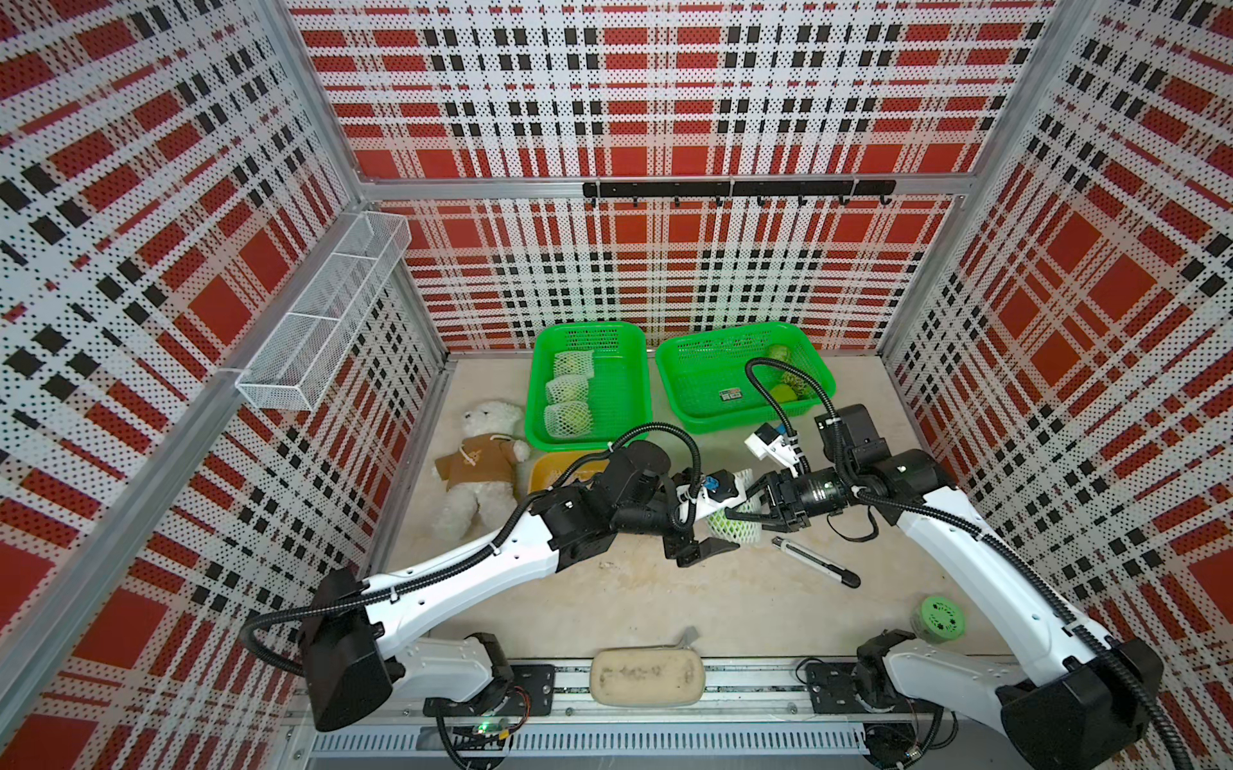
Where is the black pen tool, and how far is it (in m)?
(845, 575), 0.860 m
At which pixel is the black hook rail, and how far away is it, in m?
(718, 190), 0.900 m
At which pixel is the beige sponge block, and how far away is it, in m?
(625, 676), 0.726 m
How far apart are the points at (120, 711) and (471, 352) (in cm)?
89.5
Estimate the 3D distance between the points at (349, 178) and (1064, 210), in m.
1.229
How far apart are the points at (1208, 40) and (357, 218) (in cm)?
124.8
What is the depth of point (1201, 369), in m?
0.564
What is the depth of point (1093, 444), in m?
0.697
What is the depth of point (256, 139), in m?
0.696
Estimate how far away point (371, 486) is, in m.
0.967
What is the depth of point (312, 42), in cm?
74.6
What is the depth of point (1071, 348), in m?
0.730
